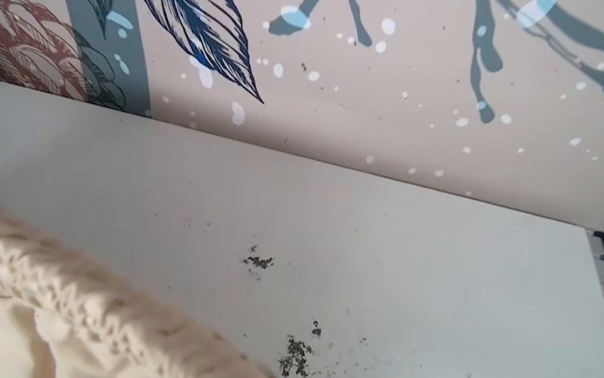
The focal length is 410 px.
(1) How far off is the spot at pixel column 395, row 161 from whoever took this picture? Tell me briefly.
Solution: Looks like 0.49 m.
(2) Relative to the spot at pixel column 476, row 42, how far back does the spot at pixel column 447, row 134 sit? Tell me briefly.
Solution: 0.07 m, approximately.
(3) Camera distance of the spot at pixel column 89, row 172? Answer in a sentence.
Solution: It's 0.43 m away.
